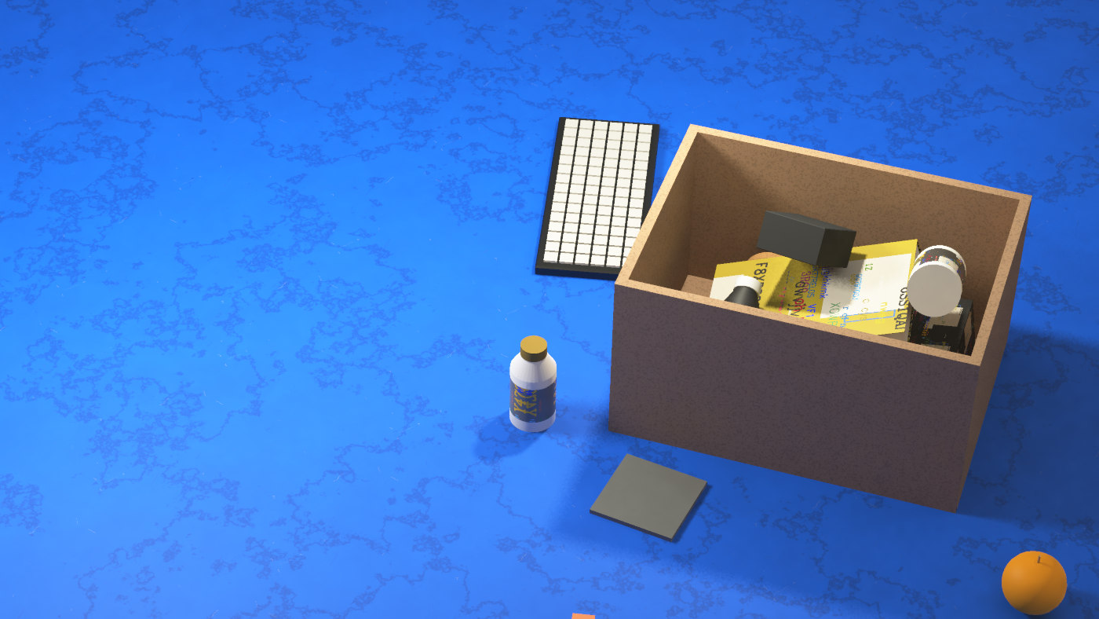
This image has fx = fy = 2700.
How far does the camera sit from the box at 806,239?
2.98 meters
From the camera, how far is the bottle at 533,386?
3.00 meters
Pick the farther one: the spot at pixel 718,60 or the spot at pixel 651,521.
the spot at pixel 718,60
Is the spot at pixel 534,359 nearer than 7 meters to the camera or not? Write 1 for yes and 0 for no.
1
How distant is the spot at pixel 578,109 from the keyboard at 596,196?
0.20 meters
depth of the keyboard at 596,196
3.34 meters
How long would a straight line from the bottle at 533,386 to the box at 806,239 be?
0.34 meters
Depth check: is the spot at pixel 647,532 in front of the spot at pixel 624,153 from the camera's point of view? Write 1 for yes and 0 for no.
1
